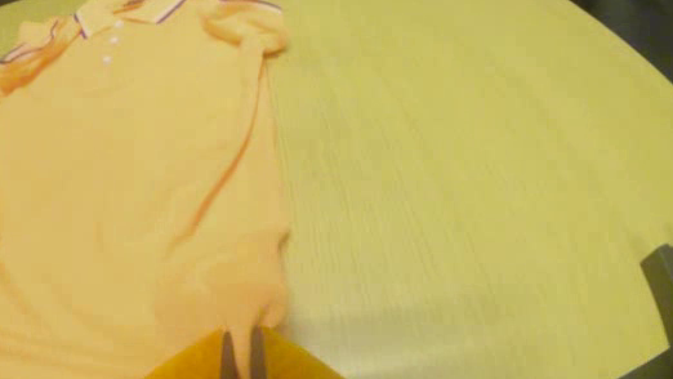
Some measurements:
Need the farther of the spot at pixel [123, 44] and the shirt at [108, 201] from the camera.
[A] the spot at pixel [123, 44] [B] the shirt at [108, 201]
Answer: [A] the spot at pixel [123, 44]
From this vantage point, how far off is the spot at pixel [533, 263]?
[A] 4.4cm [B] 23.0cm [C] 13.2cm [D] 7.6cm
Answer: [B] 23.0cm
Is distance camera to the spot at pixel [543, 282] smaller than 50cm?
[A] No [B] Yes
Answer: [B] Yes
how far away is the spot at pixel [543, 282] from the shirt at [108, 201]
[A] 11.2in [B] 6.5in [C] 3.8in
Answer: [A] 11.2in
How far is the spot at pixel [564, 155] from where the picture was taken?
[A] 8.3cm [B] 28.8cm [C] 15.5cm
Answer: [B] 28.8cm
